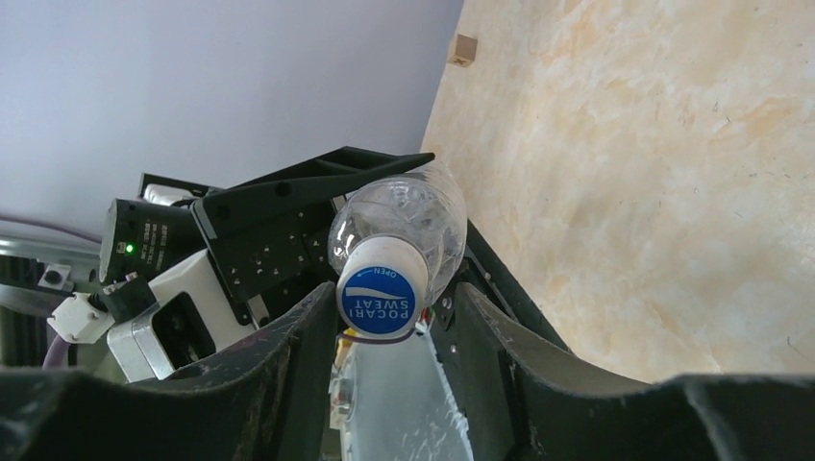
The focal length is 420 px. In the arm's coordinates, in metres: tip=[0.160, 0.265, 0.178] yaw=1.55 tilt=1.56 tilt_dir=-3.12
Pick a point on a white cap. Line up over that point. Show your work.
White cap: pixel (382, 278)
Spot straight below the gripper: (729, 352)
Gap right in the image ~ 0.012 m (measured parallel to the ground, though from here the point appears left of the landing spot)
Gap up in the image ~ -0.004 m
Image right, in the arm's axes = (cos(yaw), sin(yaw)) = (cos(1.55), sin(1.55)) = (0.021, 1.000)
Image up, in the arm's axes = (-sin(yaw), cos(yaw)) = (-1.000, 0.021)
Move = gap right * image right + gap up * image up = 0.012 * (0.021, 1.000) + (-0.004) * (-1.000, 0.021) = (0.004, 0.012) m
New position = tip + move = (0.160, 0.265) + (0.004, 0.012) = (0.164, 0.277) m
Distance to move = sqrt(0.004**2 + 0.012**2) = 0.013 m
Lined up before the move (within 0.02 m)? 0.013 < 0.02, so yes
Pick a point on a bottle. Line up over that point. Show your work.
Bottle: pixel (397, 235)
Spot straight below the gripper: (729, 352)
Gap right in the image ~ 0.007 m (measured parallel to the ground, though from here the point appears left of the landing spot)
Gap up in the image ~ 0.019 m
Image right, in the arm's axes = (cos(yaw), sin(yaw)) = (cos(1.55), sin(1.55)) = (0.021, 1.000)
Image up, in the arm's axes = (-sin(yaw), cos(yaw)) = (-1.000, 0.021)
Move = gap right * image right + gap up * image up = 0.007 * (0.021, 1.000) + 0.019 * (-1.000, 0.021) = (-0.019, 0.007) m
New position = tip + move = (0.160, 0.265) + (-0.019, 0.007) = (0.141, 0.272) m
Distance to move = sqrt((-0.019)**2 + 0.007**2) = 0.02025 m
Lined up before the move (within 0.02 m)? 0.02025 >= 0.02, so no
